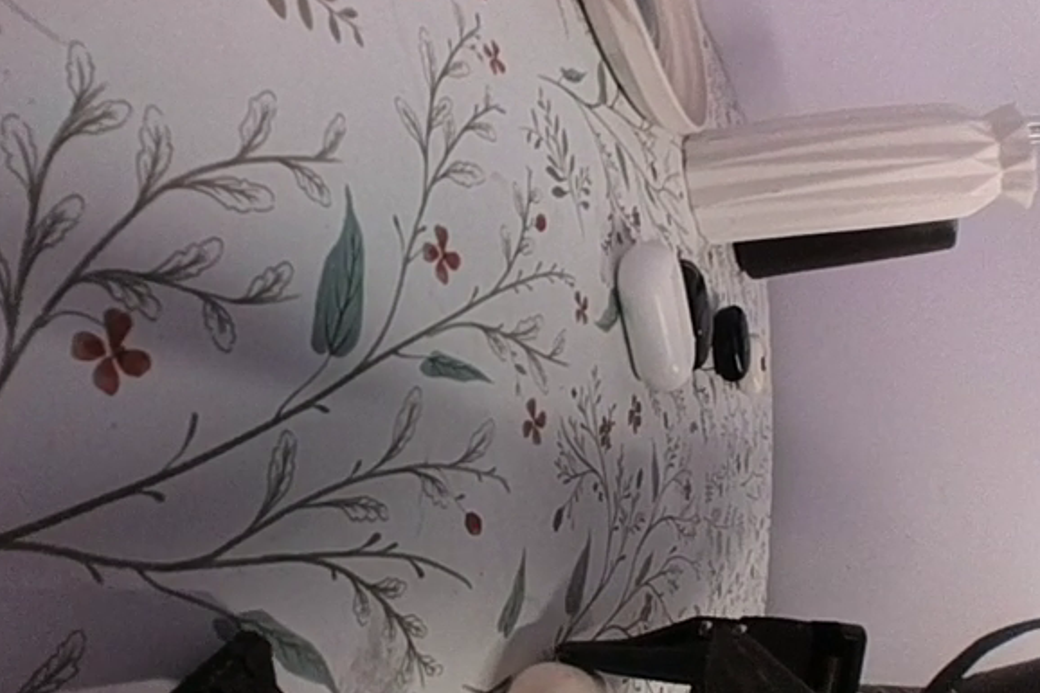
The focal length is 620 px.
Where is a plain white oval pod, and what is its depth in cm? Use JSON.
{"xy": [650, 283], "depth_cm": 23.9}
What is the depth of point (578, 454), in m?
0.21
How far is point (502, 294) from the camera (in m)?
0.17
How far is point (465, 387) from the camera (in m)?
0.16
